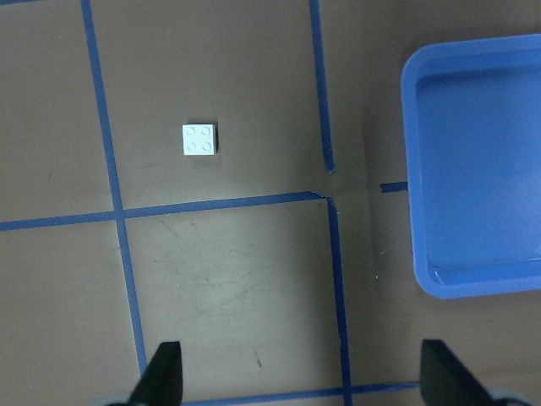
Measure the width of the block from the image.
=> Around 41 mm.
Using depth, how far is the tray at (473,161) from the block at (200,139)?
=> Around 321 mm.
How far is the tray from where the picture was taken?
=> Around 456 mm.
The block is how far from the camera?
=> Around 463 mm.
